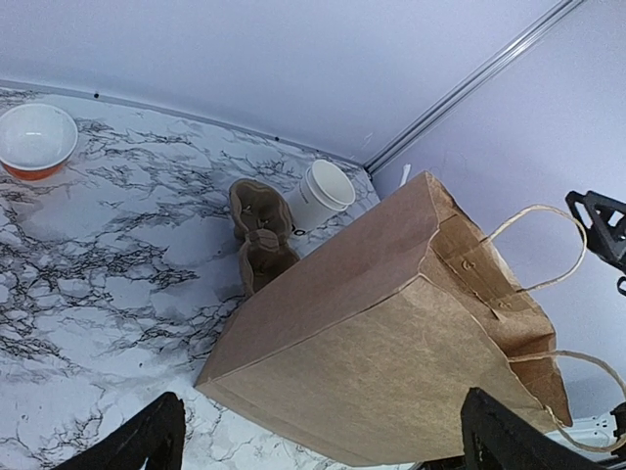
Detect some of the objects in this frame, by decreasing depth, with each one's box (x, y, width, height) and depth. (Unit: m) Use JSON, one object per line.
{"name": "cardboard cup holder", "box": [230, 179, 69, 119], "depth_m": 0.532}
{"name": "white paper cup", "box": [286, 160, 70, 76], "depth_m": 0.481}

